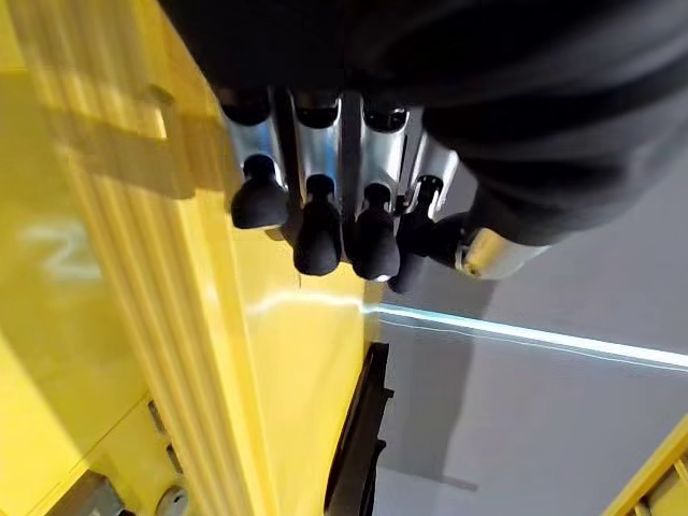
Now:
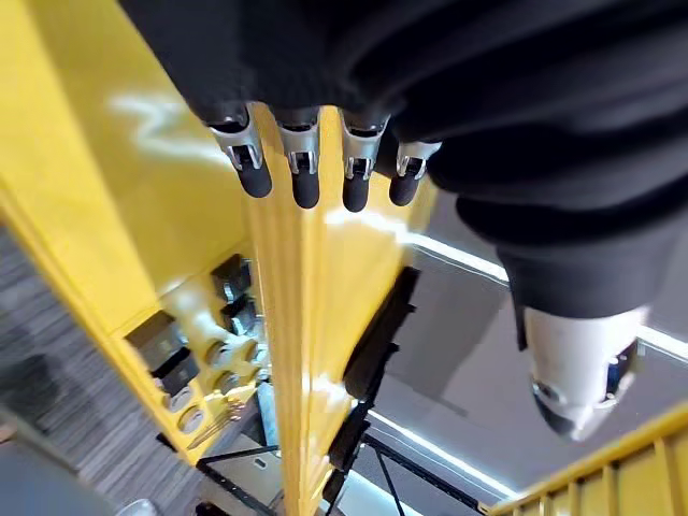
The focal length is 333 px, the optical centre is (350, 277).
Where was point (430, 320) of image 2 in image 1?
[410, 392]
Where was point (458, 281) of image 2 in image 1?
[426, 342]
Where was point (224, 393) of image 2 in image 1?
out of view
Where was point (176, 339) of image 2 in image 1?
[114, 501]
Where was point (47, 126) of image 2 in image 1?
out of view
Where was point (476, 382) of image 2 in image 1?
[476, 448]
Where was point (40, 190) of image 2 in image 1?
out of view
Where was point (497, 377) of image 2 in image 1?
[495, 437]
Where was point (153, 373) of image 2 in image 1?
out of view
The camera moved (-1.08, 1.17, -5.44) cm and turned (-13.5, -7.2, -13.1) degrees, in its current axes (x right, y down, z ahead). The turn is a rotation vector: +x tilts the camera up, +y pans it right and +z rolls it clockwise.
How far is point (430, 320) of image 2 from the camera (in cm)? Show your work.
In image 1: (410, 392)
Lens distortion: small
Without the rotation = (410, 392) rotated by (13.5, 7.2, 13.1) degrees = (431, 326)
Parallax in y = 326 − 320 = 6 px, too small to triangulate
Estimated depth ≈ 125.3 cm
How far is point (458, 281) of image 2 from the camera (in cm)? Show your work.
In image 1: (426, 342)
Lens distortion: small
Without the rotation = (426, 342) rotated by (13.5, 7.2, 13.1) degrees = (461, 285)
Parallax in y = 285 − 281 = 4 px, too small to triangulate
Estimated depth ≈ 108.8 cm
